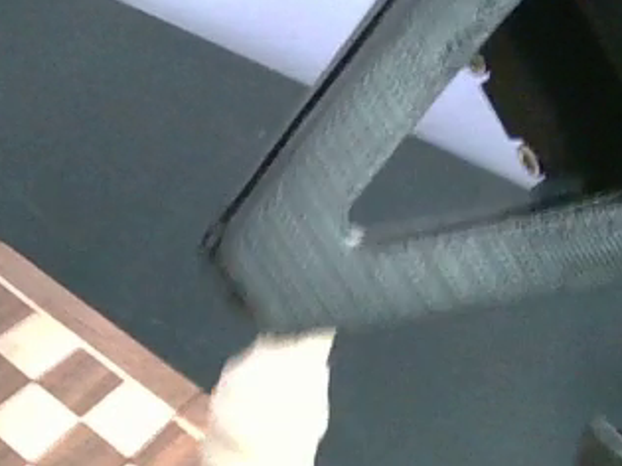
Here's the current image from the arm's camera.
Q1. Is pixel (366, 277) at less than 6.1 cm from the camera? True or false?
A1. false

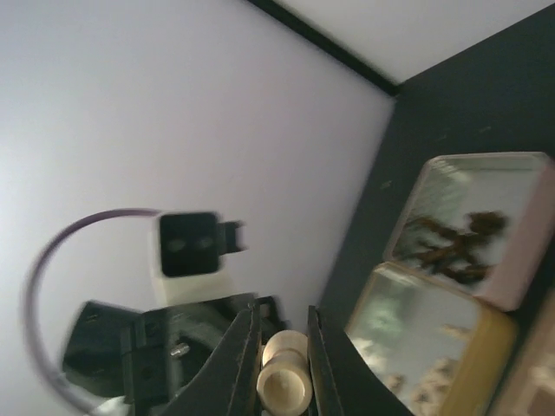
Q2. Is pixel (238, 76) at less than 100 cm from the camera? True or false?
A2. true

